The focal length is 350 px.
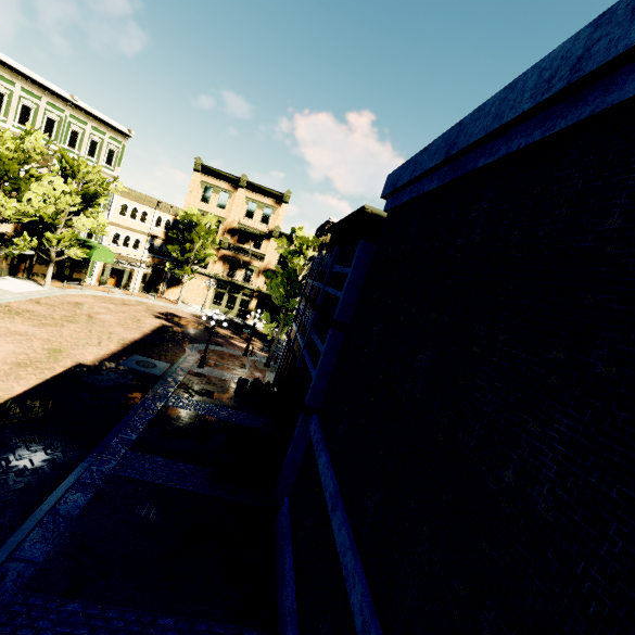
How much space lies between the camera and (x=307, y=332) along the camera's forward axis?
48.0ft

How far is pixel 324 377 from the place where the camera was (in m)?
10.7

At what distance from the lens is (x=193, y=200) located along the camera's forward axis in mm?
37823

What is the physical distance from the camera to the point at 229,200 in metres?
38.3

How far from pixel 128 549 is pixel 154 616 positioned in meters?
1.72

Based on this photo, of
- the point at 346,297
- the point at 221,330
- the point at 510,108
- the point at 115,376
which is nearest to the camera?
the point at 510,108

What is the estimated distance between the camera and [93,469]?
995cm

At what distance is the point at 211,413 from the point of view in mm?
15621

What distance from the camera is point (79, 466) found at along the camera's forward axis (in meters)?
9.87

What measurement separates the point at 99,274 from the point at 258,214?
56.4 ft

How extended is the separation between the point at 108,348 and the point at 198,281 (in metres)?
20.8

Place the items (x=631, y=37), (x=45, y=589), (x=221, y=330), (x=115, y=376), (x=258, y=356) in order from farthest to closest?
(x=221, y=330) → (x=258, y=356) → (x=115, y=376) → (x=45, y=589) → (x=631, y=37)

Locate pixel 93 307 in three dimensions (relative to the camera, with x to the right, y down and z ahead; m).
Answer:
(-16.96, -0.75, 26.06)

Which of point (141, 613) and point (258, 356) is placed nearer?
point (141, 613)

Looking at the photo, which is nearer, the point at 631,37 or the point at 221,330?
the point at 631,37

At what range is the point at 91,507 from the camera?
28.6ft

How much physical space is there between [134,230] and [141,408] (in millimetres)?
25647

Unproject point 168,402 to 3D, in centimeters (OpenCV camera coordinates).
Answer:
(-659, 374, 1529)

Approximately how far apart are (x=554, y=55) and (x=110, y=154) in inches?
1398

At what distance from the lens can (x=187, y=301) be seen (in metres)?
39.2

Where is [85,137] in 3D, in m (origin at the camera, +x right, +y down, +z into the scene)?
(-18.87, -14.63, 27.79)

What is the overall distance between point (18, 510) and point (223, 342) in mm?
20536

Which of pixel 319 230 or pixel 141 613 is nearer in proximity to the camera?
pixel 141 613
